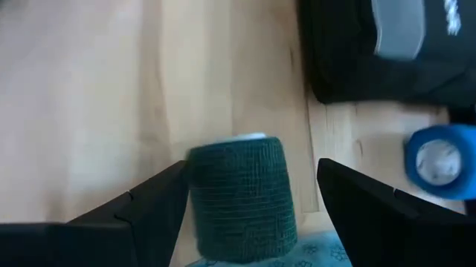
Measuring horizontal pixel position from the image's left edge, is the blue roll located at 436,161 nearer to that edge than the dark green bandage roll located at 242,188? no
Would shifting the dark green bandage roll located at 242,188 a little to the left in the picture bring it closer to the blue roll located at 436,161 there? no
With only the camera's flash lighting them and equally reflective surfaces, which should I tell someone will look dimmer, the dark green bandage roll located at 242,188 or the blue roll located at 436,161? the blue roll
